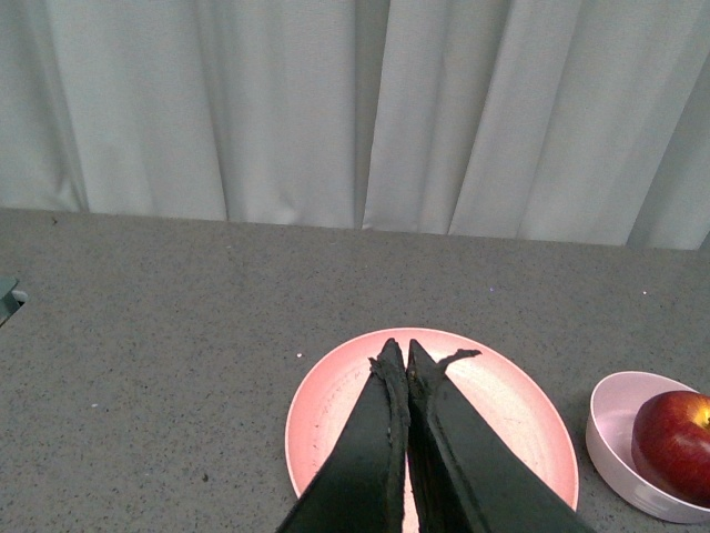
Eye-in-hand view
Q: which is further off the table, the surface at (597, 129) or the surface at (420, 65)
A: The surface at (420, 65)
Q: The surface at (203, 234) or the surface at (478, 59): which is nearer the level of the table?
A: The surface at (203, 234)
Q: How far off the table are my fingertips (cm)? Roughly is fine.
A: 26 centimetres
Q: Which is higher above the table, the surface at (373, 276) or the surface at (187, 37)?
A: The surface at (187, 37)
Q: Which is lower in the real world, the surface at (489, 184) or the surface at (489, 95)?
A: The surface at (489, 184)
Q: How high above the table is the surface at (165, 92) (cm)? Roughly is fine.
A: 18 centimetres
